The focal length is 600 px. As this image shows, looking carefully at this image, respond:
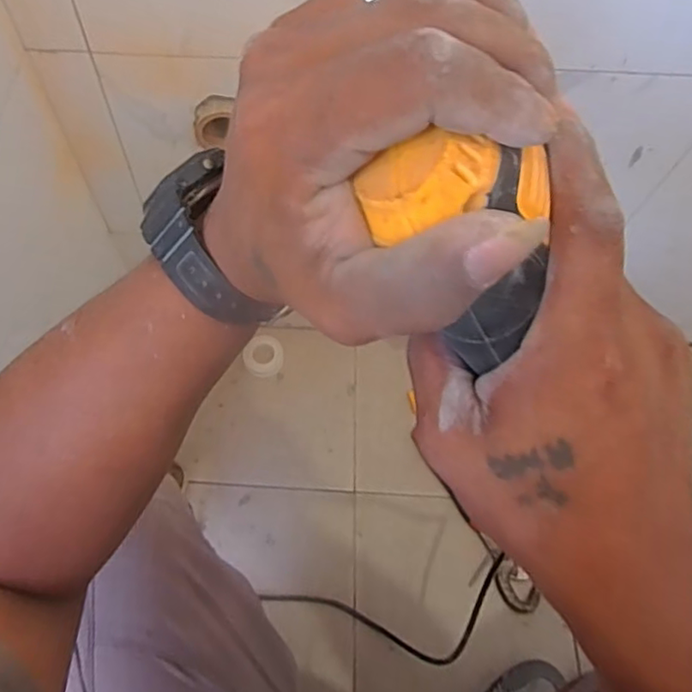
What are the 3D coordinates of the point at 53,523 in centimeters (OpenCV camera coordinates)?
(-12.8, 7.4, 26.4)

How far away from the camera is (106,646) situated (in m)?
0.467

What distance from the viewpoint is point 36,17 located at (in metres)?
0.448

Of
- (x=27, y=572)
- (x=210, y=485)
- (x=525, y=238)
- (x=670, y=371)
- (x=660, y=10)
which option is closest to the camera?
(x=525, y=238)

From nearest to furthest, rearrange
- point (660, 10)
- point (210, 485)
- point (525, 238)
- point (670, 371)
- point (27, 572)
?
point (525, 238), point (670, 371), point (27, 572), point (660, 10), point (210, 485)

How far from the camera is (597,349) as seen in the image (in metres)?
0.181

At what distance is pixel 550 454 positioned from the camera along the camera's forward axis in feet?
0.624

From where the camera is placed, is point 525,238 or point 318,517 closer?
point 525,238

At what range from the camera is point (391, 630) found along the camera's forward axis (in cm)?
89.3

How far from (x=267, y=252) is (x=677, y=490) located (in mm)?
150

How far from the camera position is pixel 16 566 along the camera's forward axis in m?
0.266

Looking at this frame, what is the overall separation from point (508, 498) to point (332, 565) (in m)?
0.764

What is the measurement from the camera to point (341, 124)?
0.138 metres

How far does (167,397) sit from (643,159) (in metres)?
0.600

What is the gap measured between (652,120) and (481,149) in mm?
547

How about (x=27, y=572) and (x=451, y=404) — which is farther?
(x=27, y=572)

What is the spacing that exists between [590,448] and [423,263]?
3.25 inches

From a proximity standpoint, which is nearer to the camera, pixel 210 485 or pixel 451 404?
pixel 451 404

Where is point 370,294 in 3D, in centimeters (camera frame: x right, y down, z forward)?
(0.6, -1.5, 15.7)

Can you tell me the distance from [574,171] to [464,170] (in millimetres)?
52

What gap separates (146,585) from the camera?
486mm

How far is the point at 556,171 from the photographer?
0.186 metres

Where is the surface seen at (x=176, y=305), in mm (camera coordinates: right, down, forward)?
(-64, -17, 218)
